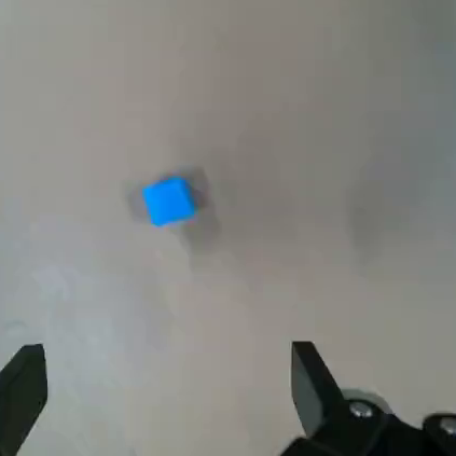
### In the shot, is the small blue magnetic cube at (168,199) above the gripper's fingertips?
yes

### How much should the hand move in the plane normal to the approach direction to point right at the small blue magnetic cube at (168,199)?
0.2 in to the left; 1.9 in up

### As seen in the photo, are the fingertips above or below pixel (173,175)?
below

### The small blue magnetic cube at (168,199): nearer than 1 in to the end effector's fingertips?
no

